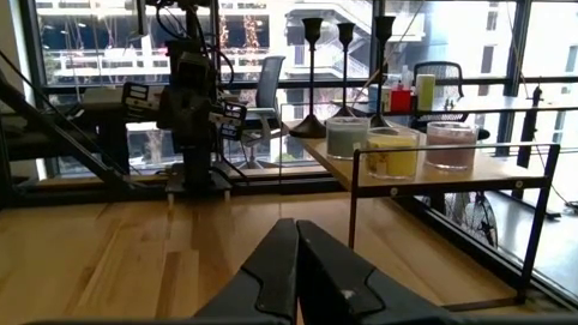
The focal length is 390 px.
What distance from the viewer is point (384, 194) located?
366mm

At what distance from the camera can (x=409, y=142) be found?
402 millimetres

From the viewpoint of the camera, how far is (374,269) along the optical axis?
0.07 meters

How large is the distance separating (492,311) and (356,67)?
3.78 meters

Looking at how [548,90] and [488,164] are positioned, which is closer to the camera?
[488,164]

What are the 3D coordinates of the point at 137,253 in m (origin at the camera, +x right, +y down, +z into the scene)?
(-0.214, 0.129, 0.531)

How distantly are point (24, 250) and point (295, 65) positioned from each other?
3.55 meters

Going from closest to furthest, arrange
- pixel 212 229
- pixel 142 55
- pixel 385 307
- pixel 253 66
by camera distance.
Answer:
1. pixel 385 307
2. pixel 212 229
3. pixel 142 55
4. pixel 253 66

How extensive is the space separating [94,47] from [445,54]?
11.360 feet

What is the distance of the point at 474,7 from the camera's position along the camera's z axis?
4.10m

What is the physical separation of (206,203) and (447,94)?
2.49 m

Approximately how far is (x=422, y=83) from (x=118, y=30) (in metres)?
2.63

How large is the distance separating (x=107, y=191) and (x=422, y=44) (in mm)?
3964

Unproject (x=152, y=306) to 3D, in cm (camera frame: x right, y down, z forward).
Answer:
(-15.0, 15.9, 41.6)

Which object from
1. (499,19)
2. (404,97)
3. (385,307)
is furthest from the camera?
(499,19)

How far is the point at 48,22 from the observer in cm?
328.6

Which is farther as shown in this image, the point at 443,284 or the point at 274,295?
the point at 443,284

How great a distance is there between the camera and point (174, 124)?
0.56 meters

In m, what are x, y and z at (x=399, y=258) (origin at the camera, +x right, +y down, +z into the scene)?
(0.151, 0.131, 0.539)

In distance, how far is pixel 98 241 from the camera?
0.56m

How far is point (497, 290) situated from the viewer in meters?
0.47

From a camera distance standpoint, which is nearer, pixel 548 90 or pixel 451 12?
pixel 451 12

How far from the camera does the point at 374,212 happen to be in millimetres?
698
